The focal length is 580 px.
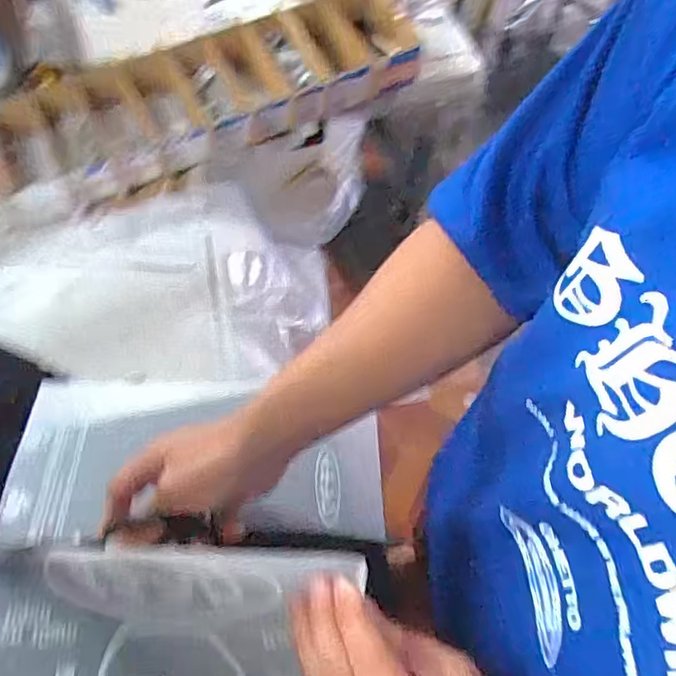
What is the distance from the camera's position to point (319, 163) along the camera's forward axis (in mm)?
1387

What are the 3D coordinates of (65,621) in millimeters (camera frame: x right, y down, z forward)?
(-196, 203, 404)

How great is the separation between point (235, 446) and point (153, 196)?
1.763ft

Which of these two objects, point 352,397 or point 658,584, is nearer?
point 658,584

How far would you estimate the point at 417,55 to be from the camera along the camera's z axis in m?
0.921

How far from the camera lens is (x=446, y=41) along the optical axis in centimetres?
100.5

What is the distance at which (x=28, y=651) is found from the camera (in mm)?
396

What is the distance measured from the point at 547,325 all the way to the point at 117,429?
1.211ft

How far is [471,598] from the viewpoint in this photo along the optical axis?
41.2cm

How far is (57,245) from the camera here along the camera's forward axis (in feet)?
2.402

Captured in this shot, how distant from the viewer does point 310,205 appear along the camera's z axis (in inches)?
58.40

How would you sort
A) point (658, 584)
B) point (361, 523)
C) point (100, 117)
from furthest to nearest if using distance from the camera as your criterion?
point (100, 117) → point (361, 523) → point (658, 584)

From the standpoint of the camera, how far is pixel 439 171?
5.381 ft

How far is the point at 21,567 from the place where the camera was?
0.413m

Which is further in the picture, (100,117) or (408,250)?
(100,117)

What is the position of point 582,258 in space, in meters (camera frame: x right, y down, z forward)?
(0.100, -0.033, 0.247)

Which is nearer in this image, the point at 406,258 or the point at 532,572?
the point at 532,572

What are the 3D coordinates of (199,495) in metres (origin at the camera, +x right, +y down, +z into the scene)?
(-0.093, 0.104, 0.379)

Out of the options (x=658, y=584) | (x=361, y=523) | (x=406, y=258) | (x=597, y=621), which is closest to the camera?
(x=658, y=584)

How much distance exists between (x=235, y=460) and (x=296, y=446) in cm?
4.4

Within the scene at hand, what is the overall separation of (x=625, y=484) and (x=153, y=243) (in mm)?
669

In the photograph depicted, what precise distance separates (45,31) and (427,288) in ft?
3.207

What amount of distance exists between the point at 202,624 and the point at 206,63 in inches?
30.37
